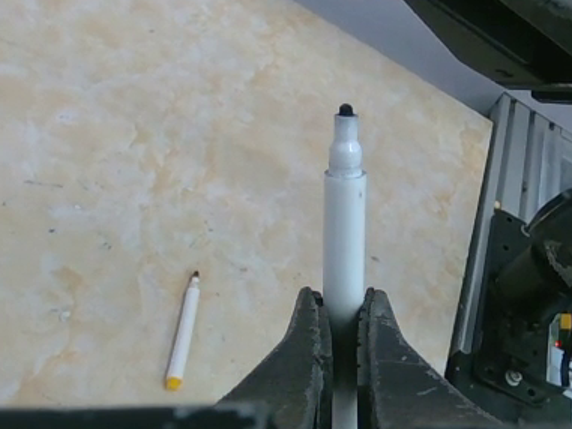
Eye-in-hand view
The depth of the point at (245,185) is 49.3 cm.
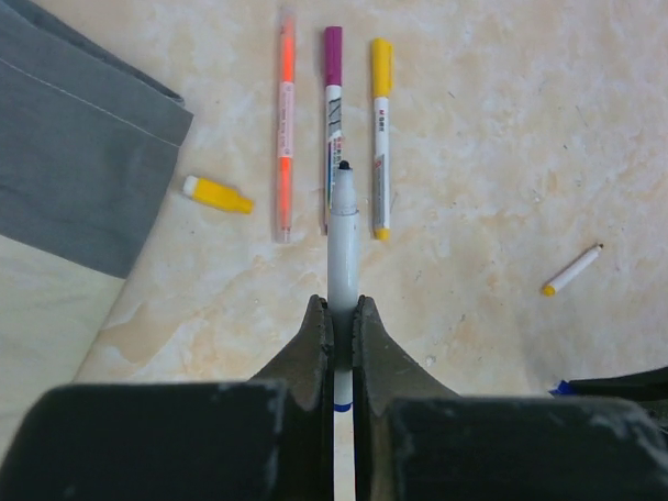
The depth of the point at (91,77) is 20.0 cm.
